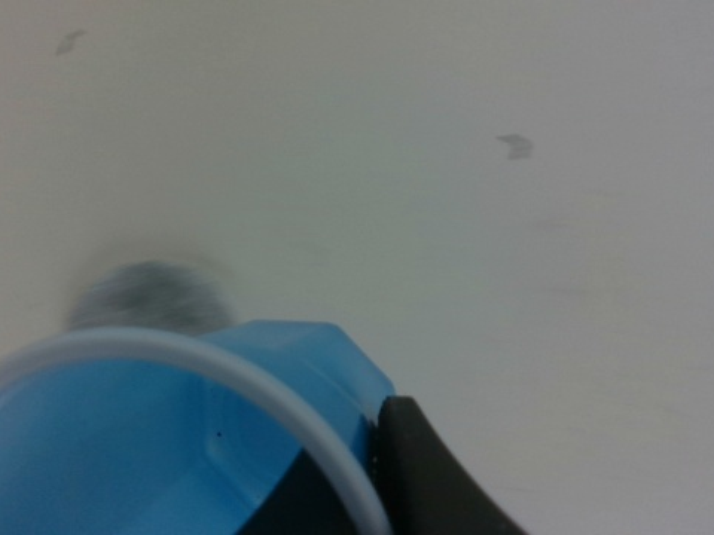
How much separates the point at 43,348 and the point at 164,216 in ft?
0.277

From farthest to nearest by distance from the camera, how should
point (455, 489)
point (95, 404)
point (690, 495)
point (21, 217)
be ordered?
point (21, 217), point (690, 495), point (95, 404), point (455, 489)

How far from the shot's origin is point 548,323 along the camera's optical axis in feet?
0.981

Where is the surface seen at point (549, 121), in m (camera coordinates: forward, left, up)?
(0.309, -0.087, 0.066)

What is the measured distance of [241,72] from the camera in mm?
325

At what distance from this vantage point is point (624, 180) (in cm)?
30.3

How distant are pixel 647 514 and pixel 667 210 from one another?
0.423 ft

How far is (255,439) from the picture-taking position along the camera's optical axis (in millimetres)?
151

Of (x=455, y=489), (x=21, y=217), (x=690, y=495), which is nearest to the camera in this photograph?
(x=455, y=489)

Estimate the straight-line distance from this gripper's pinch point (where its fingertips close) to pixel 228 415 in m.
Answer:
0.045

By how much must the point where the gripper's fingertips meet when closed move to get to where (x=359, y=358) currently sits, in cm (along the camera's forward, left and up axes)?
(18.5, 0.0, -0.9)

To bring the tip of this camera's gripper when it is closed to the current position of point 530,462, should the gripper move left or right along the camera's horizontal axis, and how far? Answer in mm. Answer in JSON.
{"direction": "right", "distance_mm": 73}

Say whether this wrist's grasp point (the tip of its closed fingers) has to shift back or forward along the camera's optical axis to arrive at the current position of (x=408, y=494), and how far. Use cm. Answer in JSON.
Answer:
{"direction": "back", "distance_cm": 3.3}

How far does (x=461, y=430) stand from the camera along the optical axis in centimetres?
29.7

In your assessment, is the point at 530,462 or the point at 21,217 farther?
the point at 21,217

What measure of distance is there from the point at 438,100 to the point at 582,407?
15.1 cm

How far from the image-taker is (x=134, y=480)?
0.449 feet

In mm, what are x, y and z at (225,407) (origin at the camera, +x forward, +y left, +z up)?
(152, 30, -32)

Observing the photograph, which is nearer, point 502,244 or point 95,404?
point 95,404

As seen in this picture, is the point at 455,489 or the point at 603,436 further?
the point at 603,436

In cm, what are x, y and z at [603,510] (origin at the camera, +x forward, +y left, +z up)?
(28.8, -10.3, -10.2)

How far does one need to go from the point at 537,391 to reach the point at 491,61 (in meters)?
0.151

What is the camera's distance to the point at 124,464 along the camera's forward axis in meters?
0.136

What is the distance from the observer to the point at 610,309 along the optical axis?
0.297 m

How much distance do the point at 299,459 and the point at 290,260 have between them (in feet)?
0.735

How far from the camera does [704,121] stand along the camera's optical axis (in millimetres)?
303

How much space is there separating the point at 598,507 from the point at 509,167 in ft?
0.495
